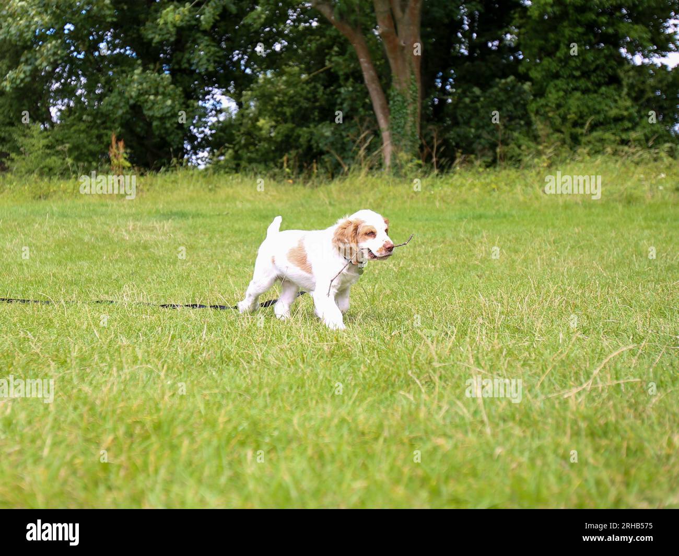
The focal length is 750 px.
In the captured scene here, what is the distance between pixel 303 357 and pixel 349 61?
21.3 meters

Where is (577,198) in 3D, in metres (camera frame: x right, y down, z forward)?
(4.60, -1.53, 14.52)

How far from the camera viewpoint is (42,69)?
23531 mm

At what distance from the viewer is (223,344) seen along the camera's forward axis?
4512 millimetres

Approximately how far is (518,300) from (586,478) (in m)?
3.63

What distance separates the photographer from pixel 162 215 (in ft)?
46.1

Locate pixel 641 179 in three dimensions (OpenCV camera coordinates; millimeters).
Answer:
(6266, -2047, 15602)

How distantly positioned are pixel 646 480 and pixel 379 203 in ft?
42.8

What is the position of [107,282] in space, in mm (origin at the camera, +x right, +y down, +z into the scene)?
(-2448, 50, 7949)

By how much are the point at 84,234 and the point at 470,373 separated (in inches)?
352

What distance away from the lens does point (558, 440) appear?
282 centimetres

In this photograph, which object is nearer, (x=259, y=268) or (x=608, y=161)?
(x=259, y=268)

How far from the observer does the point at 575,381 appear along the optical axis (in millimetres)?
3639

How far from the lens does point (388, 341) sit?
453 cm

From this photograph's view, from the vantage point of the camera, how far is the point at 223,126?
84.7ft

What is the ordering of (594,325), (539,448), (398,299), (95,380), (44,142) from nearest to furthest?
(539,448) → (95,380) → (594,325) → (398,299) → (44,142)

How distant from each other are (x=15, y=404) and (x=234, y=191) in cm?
1417

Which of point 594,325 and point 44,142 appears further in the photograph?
point 44,142

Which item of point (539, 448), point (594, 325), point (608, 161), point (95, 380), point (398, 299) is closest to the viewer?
point (539, 448)

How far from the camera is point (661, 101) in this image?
24594 millimetres

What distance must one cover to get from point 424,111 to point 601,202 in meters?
11.2

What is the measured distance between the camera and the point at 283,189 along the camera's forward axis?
1755 cm
